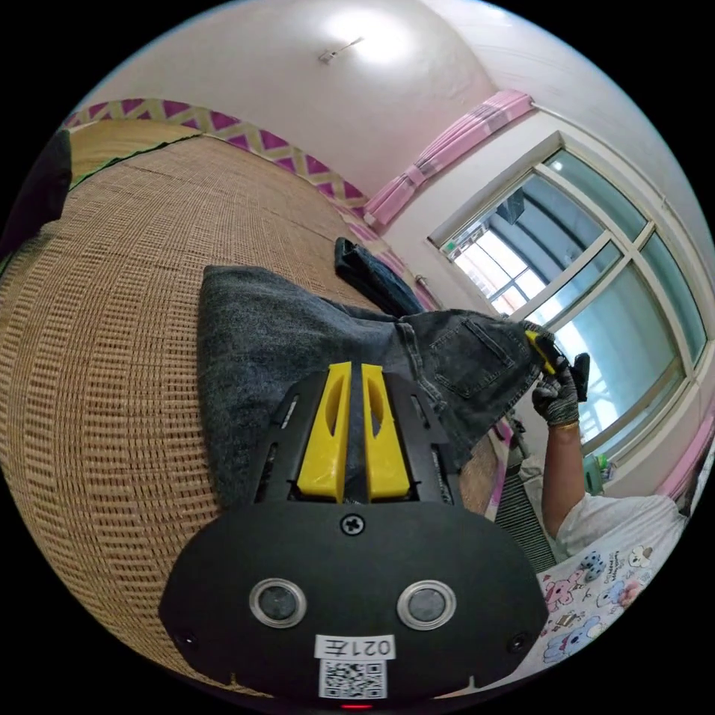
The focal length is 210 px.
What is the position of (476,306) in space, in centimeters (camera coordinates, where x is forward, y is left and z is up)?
(122.3, -77.4, 34.0)

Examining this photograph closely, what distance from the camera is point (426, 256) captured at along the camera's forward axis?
1444mm

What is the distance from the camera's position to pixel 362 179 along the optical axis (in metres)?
1.512

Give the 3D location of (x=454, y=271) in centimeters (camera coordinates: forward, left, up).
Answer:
(131.5, -67.8, 61.1)

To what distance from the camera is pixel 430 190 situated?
142.5cm

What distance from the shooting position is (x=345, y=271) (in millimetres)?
462

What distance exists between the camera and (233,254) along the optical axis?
0.821 ft

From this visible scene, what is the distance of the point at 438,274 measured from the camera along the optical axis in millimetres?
1378

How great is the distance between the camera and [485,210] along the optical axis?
129.0cm

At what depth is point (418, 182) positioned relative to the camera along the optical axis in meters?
1.400

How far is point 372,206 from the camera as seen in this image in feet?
5.251
